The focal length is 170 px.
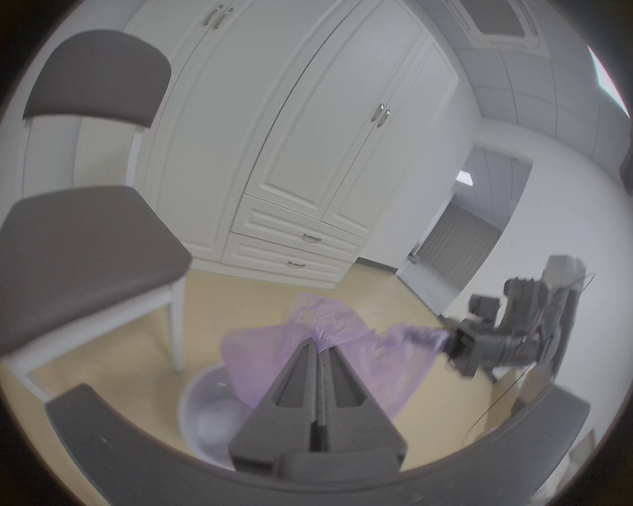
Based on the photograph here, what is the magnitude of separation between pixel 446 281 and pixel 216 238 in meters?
6.994

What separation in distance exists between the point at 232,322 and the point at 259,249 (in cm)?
36.5

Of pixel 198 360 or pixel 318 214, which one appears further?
pixel 318 214

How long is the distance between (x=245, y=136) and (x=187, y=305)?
69.1 cm

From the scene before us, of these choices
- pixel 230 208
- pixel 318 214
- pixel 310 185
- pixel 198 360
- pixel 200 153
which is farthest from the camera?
pixel 318 214

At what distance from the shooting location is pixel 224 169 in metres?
0.560

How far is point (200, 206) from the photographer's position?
1.961 ft

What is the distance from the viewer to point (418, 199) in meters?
1.863

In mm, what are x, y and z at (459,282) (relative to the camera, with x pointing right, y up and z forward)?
(5161, -1042, 5013)

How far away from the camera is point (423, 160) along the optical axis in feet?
5.067

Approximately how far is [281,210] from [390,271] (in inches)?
88.65

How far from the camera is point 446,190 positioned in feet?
6.526

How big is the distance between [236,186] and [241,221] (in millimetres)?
154

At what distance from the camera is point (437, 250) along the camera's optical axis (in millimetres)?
5484

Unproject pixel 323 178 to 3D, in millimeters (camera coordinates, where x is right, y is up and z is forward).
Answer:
(31, 343, 740)

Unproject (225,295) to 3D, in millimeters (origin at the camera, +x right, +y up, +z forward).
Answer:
(-424, -193, 731)

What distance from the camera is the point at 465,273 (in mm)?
4906

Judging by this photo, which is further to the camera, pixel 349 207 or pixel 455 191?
pixel 455 191

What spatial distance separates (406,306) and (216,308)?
1.787 metres

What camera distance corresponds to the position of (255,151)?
1.865 ft

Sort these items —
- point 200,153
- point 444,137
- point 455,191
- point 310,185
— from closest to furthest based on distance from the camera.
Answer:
point 200,153 → point 310,185 → point 444,137 → point 455,191

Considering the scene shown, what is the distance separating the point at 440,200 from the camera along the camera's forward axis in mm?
2052

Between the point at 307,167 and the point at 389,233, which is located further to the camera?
the point at 389,233
